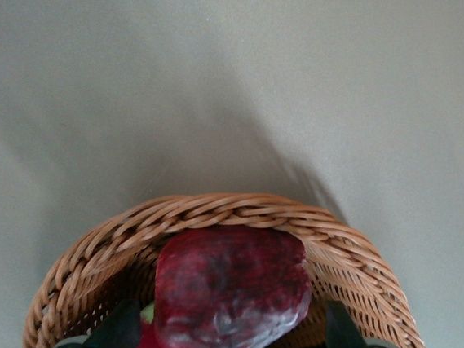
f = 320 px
fingertips to the apple at <231, 291>, full move in tool frame pls
(Unit: mm) Just the number. Use signs: + is left and up and forward. +0, +19, -12
